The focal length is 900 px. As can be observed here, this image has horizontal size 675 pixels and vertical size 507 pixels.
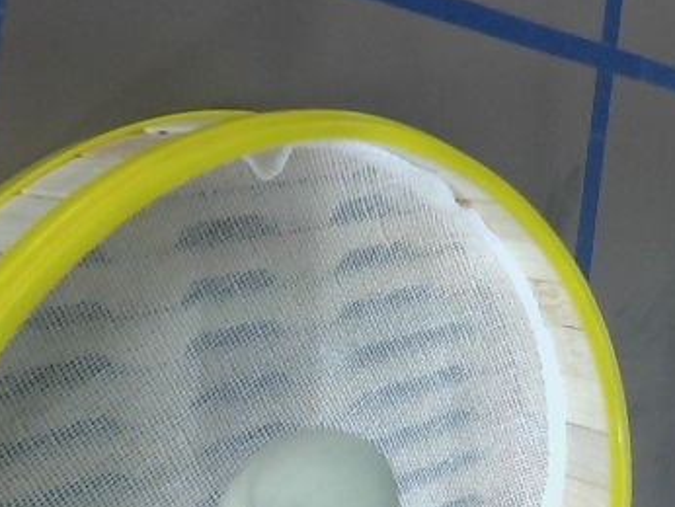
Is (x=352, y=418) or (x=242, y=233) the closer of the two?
(x=242, y=233)

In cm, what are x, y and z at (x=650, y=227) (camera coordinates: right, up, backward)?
(12.9, 1.1, -39.0)

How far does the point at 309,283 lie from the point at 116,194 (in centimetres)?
9.2

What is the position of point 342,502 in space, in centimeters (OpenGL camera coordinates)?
(0.1, -4.1, -15.1)

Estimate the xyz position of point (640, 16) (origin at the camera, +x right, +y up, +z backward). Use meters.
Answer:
(0.121, 0.096, -0.376)

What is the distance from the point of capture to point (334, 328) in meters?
0.27

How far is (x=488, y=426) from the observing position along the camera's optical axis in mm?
288

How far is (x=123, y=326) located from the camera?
22.7 centimetres

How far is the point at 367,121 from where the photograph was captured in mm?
214

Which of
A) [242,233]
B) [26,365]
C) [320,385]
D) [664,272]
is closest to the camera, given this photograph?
[26,365]

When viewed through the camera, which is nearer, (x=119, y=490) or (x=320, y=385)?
(x=119, y=490)

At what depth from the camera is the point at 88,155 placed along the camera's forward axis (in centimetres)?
21.3

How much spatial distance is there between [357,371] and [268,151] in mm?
92

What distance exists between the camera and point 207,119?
0.785 feet

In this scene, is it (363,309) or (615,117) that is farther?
(615,117)

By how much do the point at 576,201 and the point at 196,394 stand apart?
0.18m

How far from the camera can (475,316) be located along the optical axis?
27.9 cm

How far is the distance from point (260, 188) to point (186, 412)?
64 millimetres

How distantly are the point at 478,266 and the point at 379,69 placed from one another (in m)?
0.07

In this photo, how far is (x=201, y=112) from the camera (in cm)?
24.0

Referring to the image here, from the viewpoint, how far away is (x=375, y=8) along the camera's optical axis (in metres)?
0.29

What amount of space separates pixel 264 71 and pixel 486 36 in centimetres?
9.5

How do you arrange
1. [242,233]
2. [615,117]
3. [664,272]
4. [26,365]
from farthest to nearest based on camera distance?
[664,272] → [615,117] → [242,233] → [26,365]
